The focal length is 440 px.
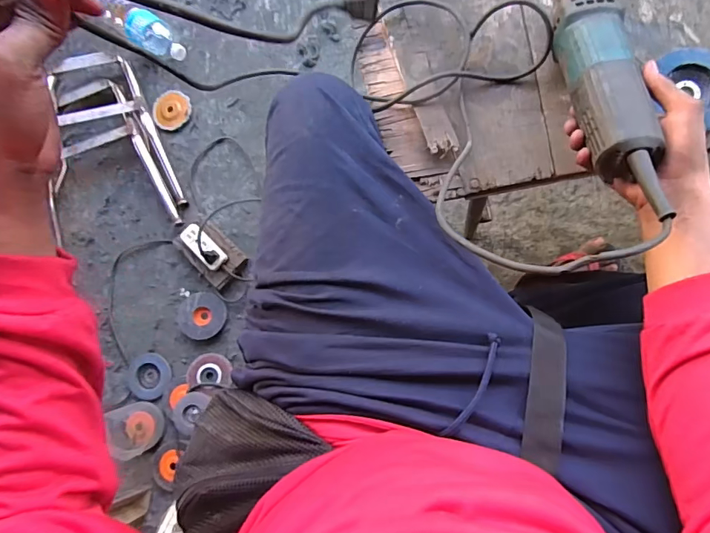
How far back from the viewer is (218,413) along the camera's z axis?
1.460 feet

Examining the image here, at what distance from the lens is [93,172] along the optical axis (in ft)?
3.549

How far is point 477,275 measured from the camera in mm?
426

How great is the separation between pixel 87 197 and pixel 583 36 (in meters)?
1.079

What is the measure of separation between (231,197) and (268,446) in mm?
710

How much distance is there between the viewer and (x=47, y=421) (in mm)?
284

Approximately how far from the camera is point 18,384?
28.0 centimetres

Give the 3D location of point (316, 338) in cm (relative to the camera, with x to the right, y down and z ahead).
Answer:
(-3.2, 6.3, 38.9)

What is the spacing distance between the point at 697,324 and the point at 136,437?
980 mm

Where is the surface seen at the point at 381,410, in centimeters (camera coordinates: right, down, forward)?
(2.4, 12.3, 37.5)

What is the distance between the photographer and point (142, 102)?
1024mm

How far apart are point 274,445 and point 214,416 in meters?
0.084

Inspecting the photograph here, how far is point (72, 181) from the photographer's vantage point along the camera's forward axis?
1.086 m

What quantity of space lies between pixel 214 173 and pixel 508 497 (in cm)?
92.4

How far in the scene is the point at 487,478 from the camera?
0.285m

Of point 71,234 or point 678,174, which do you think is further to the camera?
point 71,234

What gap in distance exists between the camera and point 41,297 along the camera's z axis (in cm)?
28.1

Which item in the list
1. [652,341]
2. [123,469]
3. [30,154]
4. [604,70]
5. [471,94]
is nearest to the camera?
[30,154]

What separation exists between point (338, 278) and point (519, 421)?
20.2 centimetres

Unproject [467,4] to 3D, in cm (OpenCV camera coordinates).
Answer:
(13.7, -31.6, 51.9)

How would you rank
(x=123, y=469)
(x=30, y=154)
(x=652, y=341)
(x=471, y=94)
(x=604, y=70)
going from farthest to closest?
(x=123, y=469) → (x=471, y=94) → (x=604, y=70) → (x=652, y=341) → (x=30, y=154)

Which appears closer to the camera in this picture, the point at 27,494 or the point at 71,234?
the point at 27,494
